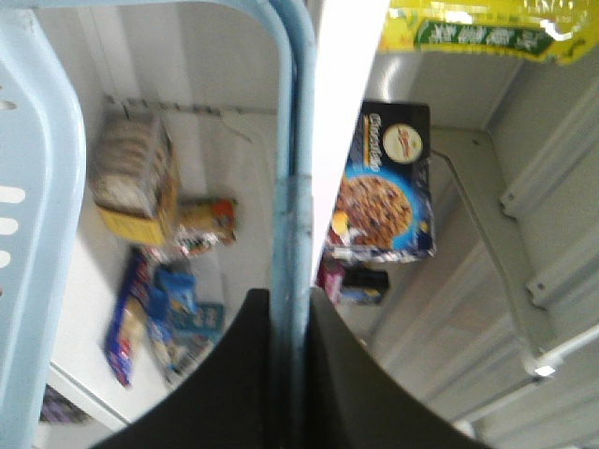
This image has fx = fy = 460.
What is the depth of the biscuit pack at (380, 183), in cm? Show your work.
Actual size: about 16.5 cm
Edge pixels: (380, 103), (380, 261)
Size in the image = 261 - 103 = 158 px
Depth = focal length * actual size / size in the image = 460 * 16.5 / 158 = 48.0 cm
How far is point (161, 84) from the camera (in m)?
0.661
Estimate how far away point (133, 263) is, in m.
0.850
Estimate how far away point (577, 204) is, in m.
0.505
